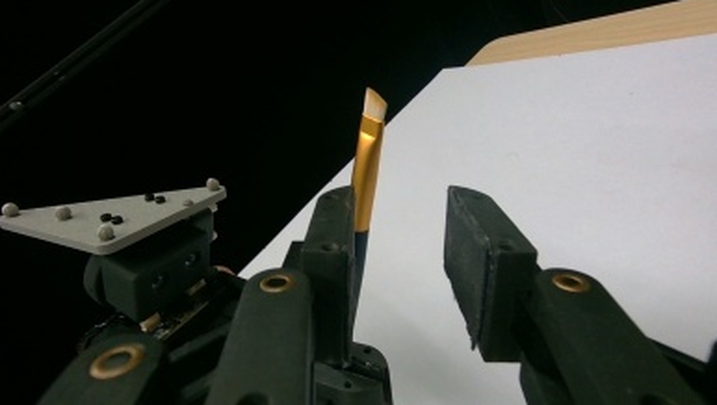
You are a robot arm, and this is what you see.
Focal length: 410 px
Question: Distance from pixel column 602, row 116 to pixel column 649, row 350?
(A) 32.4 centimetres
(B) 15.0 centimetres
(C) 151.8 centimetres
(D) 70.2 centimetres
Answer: (A) 32.4 centimetres

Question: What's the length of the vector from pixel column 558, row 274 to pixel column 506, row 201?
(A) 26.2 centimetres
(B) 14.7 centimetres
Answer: (A) 26.2 centimetres

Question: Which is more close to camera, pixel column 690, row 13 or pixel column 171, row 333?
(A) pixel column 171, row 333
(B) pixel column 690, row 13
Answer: (A) pixel column 171, row 333

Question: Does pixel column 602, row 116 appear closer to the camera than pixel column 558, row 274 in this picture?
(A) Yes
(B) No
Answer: (B) No

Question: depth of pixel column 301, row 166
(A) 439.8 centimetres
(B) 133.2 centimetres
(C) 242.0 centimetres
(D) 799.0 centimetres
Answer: (B) 133.2 centimetres

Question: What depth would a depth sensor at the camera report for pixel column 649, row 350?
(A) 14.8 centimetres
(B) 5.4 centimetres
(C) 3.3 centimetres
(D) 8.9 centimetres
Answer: (B) 5.4 centimetres

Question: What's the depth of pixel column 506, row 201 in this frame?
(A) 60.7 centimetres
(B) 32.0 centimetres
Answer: (B) 32.0 centimetres

